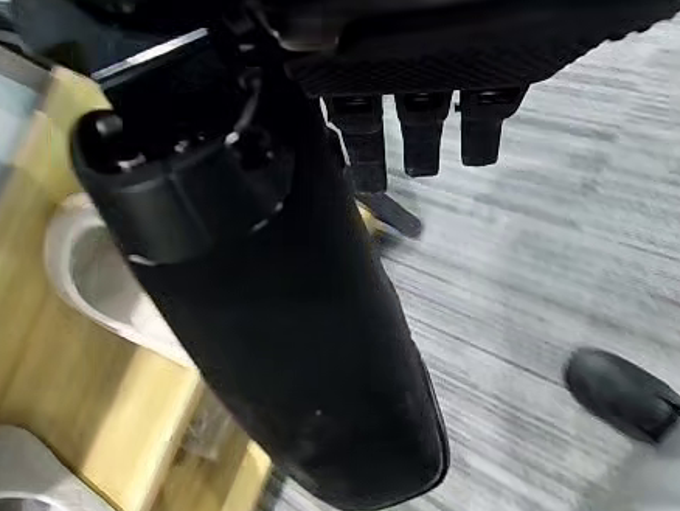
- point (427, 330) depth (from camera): 63.6 cm
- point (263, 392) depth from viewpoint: 7.5 cm
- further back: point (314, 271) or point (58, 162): Point (58, 162)
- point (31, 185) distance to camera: 43.4 cm
